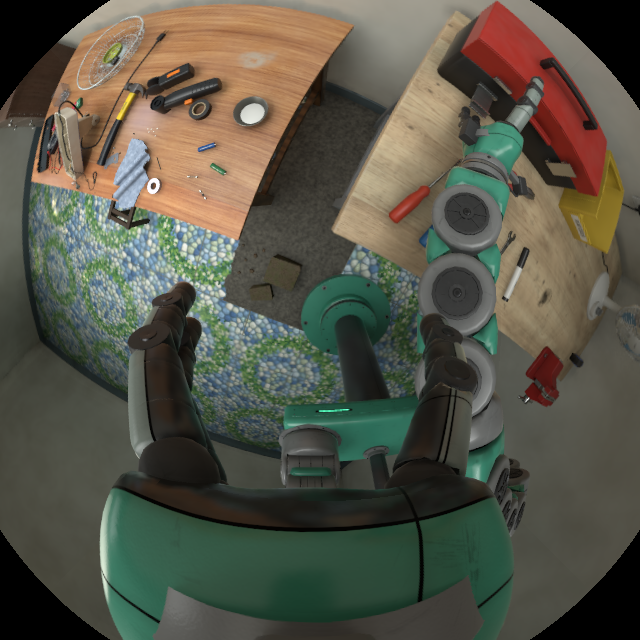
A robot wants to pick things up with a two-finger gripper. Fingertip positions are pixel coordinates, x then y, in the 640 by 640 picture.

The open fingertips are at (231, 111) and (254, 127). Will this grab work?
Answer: Yes

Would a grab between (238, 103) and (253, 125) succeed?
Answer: Yes

